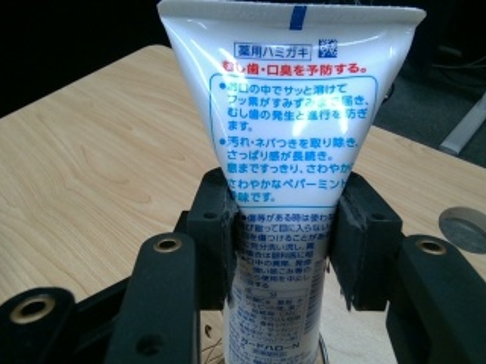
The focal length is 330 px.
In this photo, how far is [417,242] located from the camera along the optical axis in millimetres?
72

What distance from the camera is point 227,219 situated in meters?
0.078

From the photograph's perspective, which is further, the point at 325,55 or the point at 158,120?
the point at 158,120

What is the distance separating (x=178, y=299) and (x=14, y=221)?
356 mm

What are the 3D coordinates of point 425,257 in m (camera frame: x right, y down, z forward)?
(0.038, 0.016, 0.067)

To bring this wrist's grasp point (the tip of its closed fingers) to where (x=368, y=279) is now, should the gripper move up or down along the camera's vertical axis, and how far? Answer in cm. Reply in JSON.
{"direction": "down", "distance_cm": 1.7}

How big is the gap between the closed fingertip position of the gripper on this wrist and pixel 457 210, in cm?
26.5

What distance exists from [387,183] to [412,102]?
4.443ft

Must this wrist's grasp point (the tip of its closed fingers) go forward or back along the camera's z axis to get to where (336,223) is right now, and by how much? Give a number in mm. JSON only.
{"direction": "back", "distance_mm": 24}

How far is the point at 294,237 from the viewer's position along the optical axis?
88 mm

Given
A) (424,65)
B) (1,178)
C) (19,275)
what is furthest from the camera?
(424,65)

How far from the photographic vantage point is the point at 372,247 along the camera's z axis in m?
0.074

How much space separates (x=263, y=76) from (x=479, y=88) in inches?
72.39

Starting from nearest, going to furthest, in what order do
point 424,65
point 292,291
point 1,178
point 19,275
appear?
point 292,291 < point 19,275 < point 1,178 < point 424,65

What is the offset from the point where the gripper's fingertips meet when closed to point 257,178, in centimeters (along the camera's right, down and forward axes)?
(-0.9, -0.7, -2.8)

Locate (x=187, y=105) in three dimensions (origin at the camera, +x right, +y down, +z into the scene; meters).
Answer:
(-0.075, -0.104, 0.451)

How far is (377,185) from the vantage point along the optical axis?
323mm

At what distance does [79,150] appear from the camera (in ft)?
1.323

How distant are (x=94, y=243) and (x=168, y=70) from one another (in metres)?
0.316

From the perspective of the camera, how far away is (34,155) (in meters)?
0.405

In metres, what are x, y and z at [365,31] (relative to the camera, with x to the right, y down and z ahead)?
(0.028, -0.034, 0.074)

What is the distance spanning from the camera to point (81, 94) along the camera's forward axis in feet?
1.620

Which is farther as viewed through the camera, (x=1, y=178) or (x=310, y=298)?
(x=1, y=178)

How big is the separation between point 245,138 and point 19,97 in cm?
70.4

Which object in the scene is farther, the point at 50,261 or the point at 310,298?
the point at 50,261

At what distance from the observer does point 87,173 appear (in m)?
0.374
